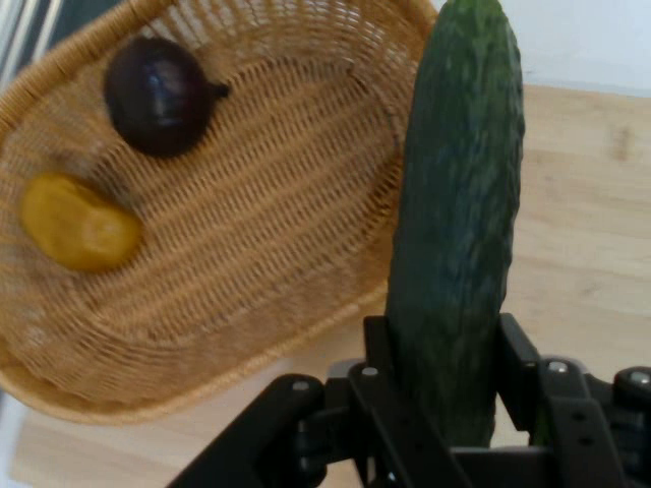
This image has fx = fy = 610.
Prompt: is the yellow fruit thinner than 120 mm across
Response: yes

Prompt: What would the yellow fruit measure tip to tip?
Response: 86 mm

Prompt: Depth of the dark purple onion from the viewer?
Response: 399 mm

